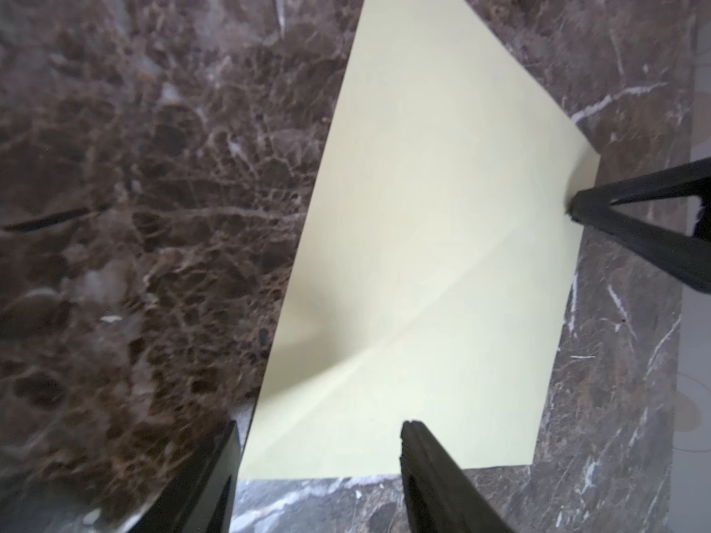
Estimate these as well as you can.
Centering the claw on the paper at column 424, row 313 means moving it 49 mm right and 8 mm up.
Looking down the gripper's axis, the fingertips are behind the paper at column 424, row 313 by 51 mm.
